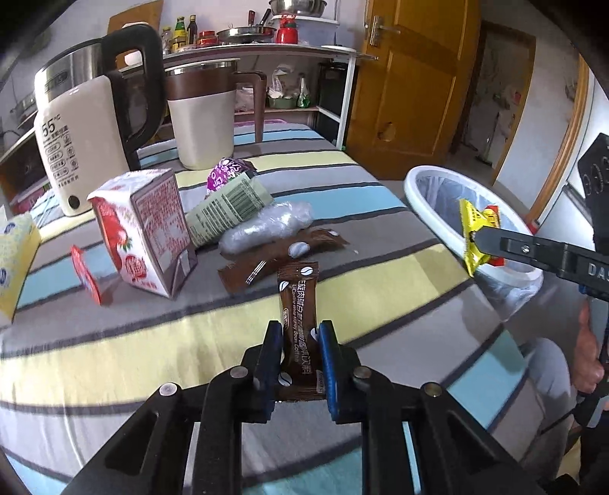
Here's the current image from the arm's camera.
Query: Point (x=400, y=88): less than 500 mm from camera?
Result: No
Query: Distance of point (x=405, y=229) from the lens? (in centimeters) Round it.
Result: 21 cm, roughly.
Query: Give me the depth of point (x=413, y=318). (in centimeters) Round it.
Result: 14 cm or so.
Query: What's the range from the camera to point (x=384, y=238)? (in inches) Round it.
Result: The camera is 8 in from point (x=384, y=238).
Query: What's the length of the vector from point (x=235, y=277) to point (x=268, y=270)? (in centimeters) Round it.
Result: Roughly 2 cm.
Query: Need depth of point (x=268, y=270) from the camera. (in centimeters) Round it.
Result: 15 cm or so.
